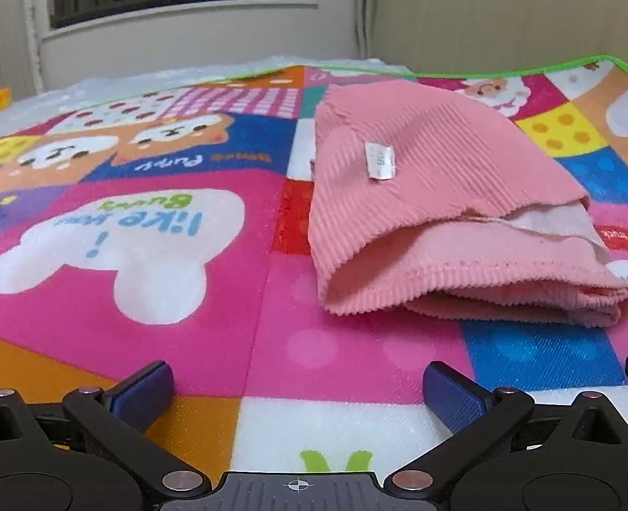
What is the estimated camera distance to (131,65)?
169.0 cm

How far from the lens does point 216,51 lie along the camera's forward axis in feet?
5.825

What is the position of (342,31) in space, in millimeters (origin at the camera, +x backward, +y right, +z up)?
(-1838, 158, 1183)

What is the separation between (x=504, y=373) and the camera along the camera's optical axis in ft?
0.511

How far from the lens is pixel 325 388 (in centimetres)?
15.3

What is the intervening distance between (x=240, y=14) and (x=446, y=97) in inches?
75.38

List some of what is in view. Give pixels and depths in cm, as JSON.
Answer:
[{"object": "colourful play mat", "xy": [139, 293], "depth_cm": 17.8}, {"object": "folded pink ribbed corduroy garment", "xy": [426, 221], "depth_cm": 17.5}]

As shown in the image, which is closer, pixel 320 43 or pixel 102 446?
pixel 102 446

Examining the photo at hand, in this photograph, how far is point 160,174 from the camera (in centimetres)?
31.4

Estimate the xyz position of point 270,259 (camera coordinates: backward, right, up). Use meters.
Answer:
(-0.213, -0.023, -0.002)

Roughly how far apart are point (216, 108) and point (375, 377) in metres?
0.435

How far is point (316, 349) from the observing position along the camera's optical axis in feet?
0.557

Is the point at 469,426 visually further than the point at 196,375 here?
No

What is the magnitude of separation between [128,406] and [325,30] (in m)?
2.121

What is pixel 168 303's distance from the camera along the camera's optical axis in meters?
0.178

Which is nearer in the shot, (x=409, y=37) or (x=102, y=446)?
(x=102, y=446)

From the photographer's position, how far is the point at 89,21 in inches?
59.77

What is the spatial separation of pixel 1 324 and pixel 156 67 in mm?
1986
